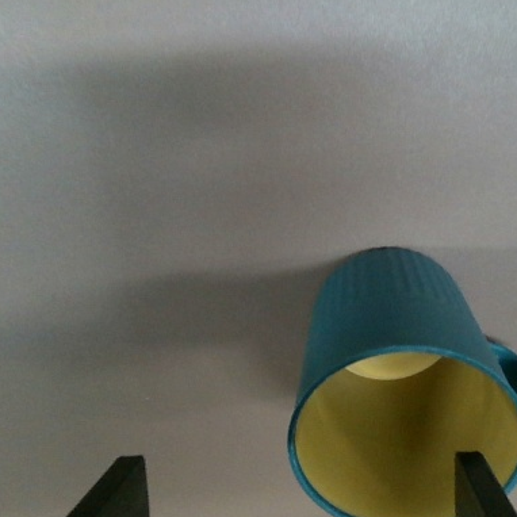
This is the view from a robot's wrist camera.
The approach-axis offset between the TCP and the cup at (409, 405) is 9.6 cm.
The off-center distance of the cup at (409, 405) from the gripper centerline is 4.7 cm right.
